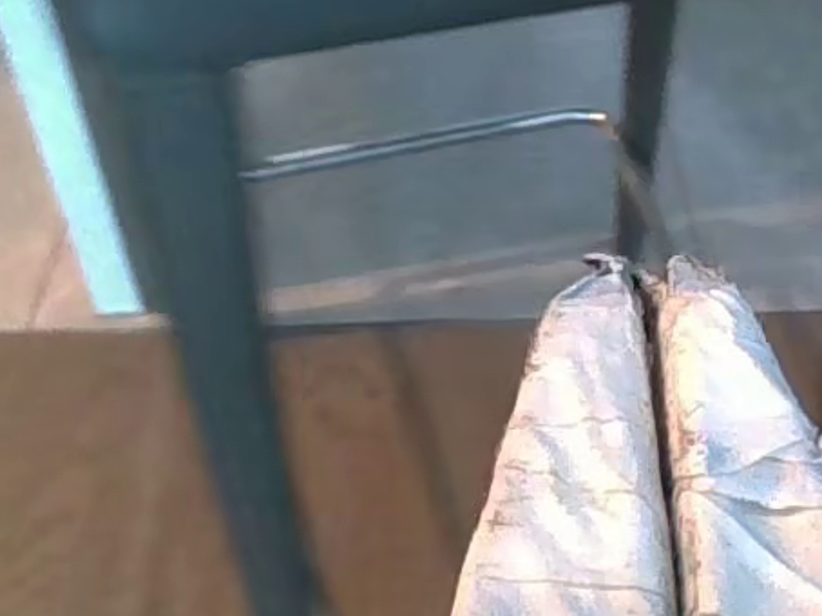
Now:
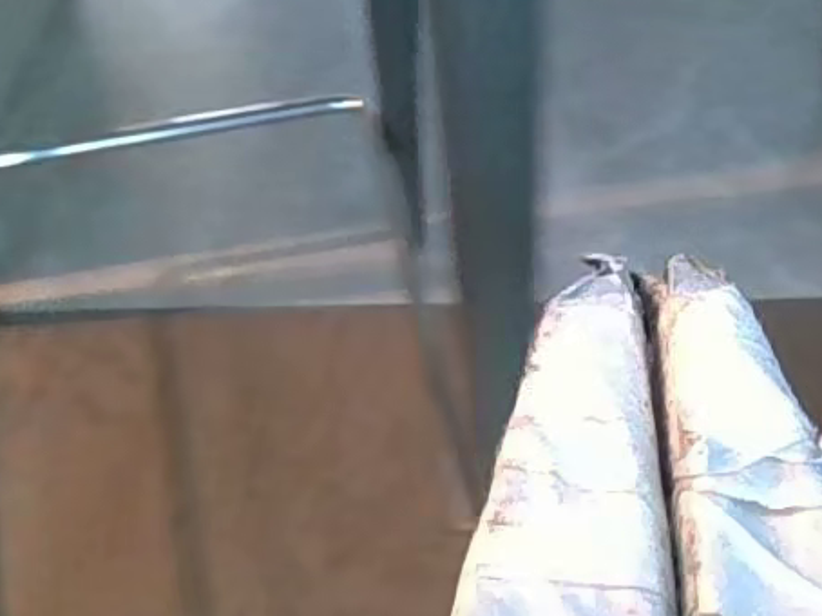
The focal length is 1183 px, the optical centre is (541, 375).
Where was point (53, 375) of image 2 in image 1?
[295, 391]
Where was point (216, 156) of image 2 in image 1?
[415, 167]
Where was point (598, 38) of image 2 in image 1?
[773, 44]
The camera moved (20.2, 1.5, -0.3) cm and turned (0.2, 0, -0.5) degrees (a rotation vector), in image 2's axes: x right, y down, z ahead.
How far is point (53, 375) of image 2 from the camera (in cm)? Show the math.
In image 1: (295, 391)
Lens distortion: small
Corrected for the turn = (295, 391) rotated by (-0.2, 0, 0.5) degrees = (295, 393)
Parallax in x = 295 - 53 = 242 px
Pixels from centre = 295 - 541 = -246 px
Depth = (focal length × move right - pixels from centre × move ahead) / parallax = (1183 × 20.2 - (-246) × (-0.3)) / 242 = (23896.6 - 73.8) / 242 = 23822.8 / 242 = 98.4 cm
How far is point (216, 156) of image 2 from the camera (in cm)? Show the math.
In image 1: (415, 167)
Lens distortion: small
Corrected for the turn = (415, 167) rotated by (-0.2, 0, 0.5) degrees = (417, 170)
Parallax in x = 417 - 216 = 201 px
Pixels from centre = 417 - 541 = -124 px
Depth = (focal length × move right - pixels from centre × move ahead) / parallax = (1183 × 20.2 - (-124) × (-0.3)) / 201 = (23896.6 - 37.2) / 201 = 23859.4 / 201 = 118.7 cm
